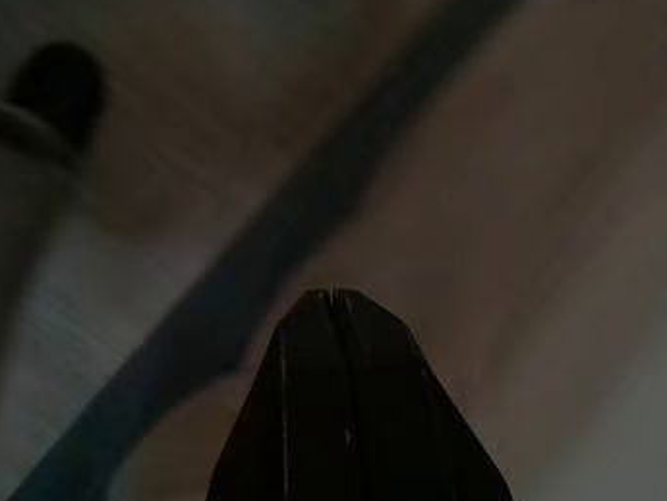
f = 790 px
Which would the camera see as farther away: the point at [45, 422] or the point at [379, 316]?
the point at [45, 422]

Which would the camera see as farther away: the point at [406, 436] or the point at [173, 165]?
the point at [173, 165]

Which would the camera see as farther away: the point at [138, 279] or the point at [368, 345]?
the point at [138, 279]

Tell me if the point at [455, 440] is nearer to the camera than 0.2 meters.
yes

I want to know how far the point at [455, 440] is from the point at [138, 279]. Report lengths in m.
approx. 0.593 meters

